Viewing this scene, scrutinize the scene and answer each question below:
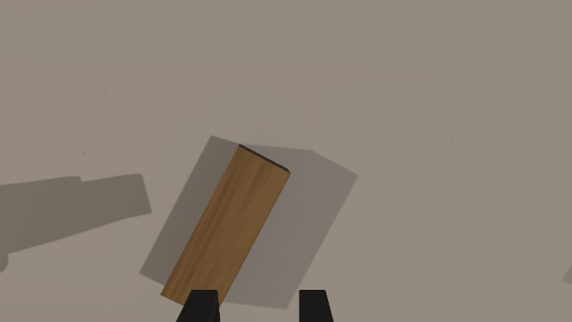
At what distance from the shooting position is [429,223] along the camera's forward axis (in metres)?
0.248

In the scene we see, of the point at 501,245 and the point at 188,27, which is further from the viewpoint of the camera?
the point at 501,245

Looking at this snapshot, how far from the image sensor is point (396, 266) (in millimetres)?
249

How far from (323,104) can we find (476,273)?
0.426ft

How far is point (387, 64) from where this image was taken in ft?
0.783

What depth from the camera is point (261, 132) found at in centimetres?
23.7

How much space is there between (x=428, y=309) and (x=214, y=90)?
6.70 inches

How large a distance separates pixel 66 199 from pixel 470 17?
235 mm

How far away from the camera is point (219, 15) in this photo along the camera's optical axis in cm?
23.0

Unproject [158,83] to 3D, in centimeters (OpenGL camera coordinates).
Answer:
(-6.6, 4.0, -23.1)

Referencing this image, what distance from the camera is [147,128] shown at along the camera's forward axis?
23.3 centimetres

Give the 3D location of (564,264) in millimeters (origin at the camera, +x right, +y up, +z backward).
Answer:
(160, -59, -256)

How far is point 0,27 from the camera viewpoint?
0.223 metres

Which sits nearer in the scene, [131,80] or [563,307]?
[131,80]

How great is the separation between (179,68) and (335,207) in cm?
11.1

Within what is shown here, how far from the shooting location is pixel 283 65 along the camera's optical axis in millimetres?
235
